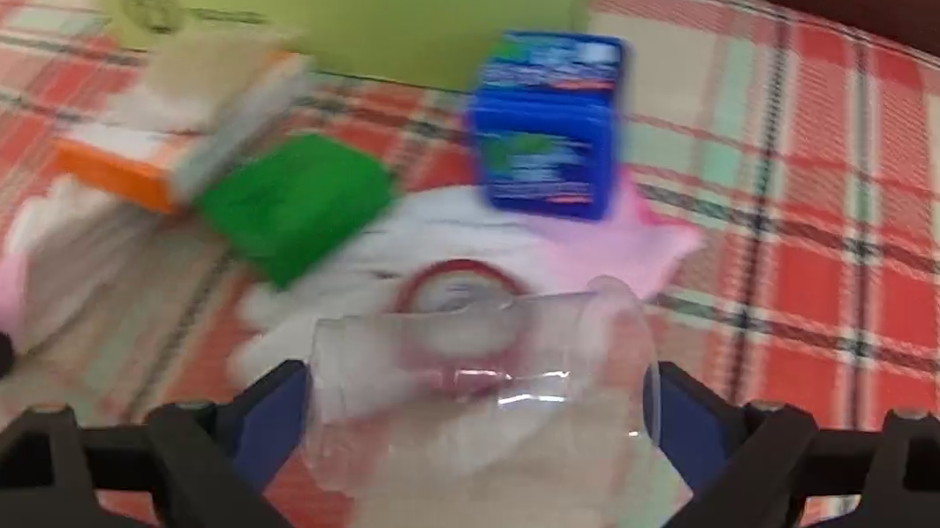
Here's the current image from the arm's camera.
Looking at the blue mint box at (x=544, y=116), how wide is it? A rough figure will do.
Around 5cm across.

Estimate depth: the small green box at (x=377, y=0). A rough figure will do.
Roughly 28cm from the viewpoint.

What depth would a depth sensor at the camera report for the blue mint box at (x=544, y=116)? A rough figure will do.
23cm.

